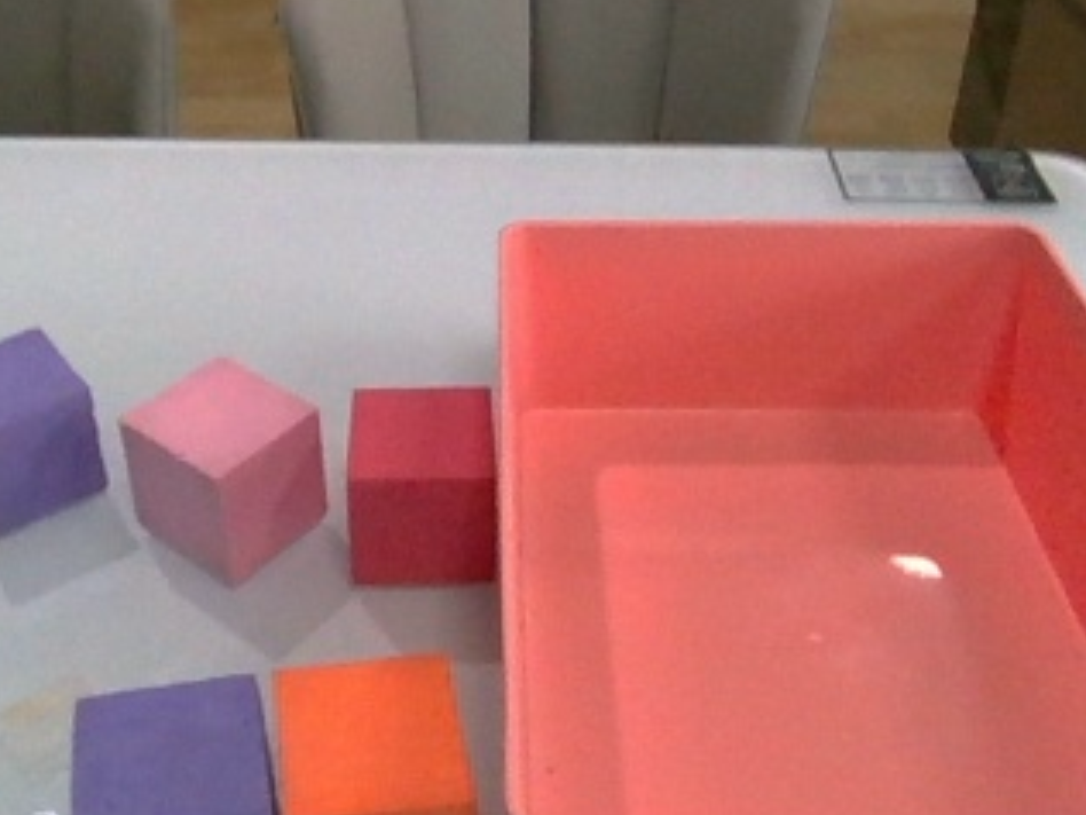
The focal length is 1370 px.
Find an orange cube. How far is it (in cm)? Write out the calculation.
Pixel: (372, 747)
Endpoints: (279, 804), (474, 785)
Apparent size = √((474 − 279)² + (804 − 785)²) = 196 px
True size ≈ 6.0 cm
Distance = focal length × true size / apparent size = 1370 × 6.0 / 196 = 41.9 cm
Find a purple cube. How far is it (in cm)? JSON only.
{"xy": [173, 799], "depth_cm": 41.8}
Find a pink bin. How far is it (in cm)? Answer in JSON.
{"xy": [847, 483], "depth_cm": 62.2}
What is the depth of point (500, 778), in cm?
49.6
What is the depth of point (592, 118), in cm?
130.6
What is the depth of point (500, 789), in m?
0.492
